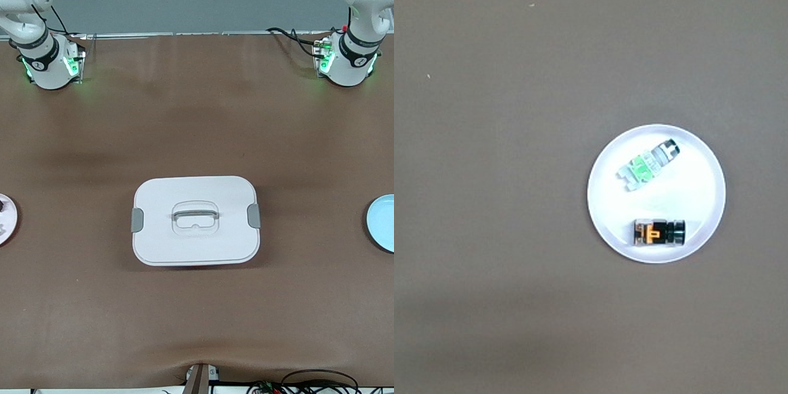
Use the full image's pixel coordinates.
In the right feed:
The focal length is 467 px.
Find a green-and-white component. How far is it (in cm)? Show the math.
Location: (645, 164)
Edges: (625, 181), (676, 145)
Span in pixels = sqrt((676 - 625)^2 + (181 - 145)^2) = 62 px
True span: about 8.1 cm
Distance = focal length * true span / span in pixels = 467 * 8.1 / 62 = 61.0 cm
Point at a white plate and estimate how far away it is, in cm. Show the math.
Location: (606, 196)
Edges: (606, 244), (706, 144)
Span in pixels = sqrt((706 - 606)^2 + (244 - 144)^2) = 141 px
True span: about 18.7 cm
Distance = focal length * true span / span in pixels = 467 * 18.7 / 141 = 61.9 cm
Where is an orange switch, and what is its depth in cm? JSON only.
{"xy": [660, 232], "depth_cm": 60.7}
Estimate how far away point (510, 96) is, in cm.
62.3
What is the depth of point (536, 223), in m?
0.64
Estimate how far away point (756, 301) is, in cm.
64.7
